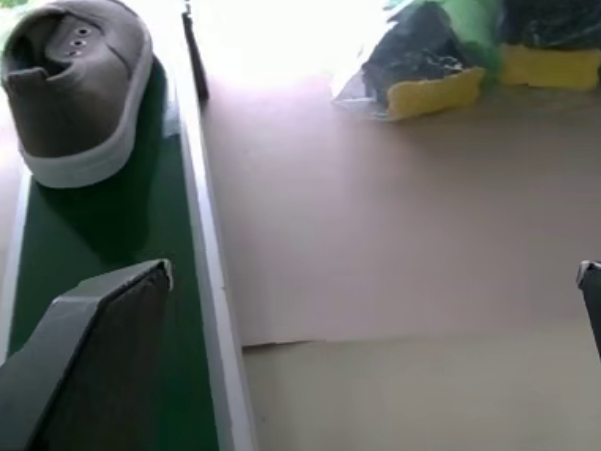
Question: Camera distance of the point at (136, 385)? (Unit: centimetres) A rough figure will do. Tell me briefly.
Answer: Around 9cm.

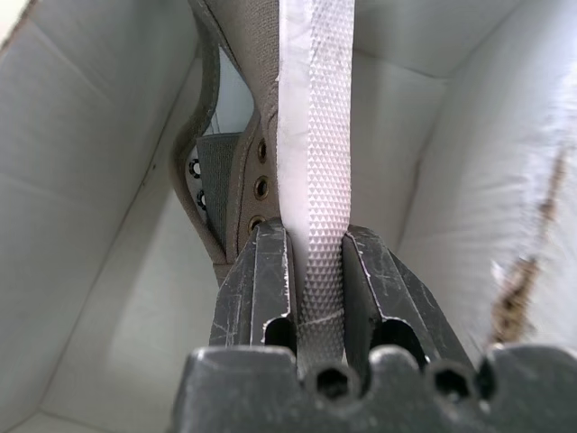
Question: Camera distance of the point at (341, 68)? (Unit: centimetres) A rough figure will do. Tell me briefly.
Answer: Around 8cm.

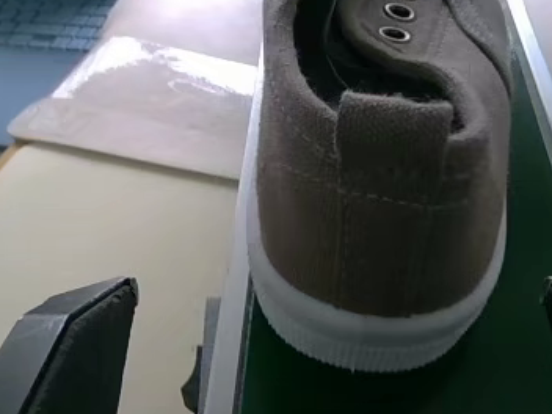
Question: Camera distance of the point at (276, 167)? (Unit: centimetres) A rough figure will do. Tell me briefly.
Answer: Around 10cm.

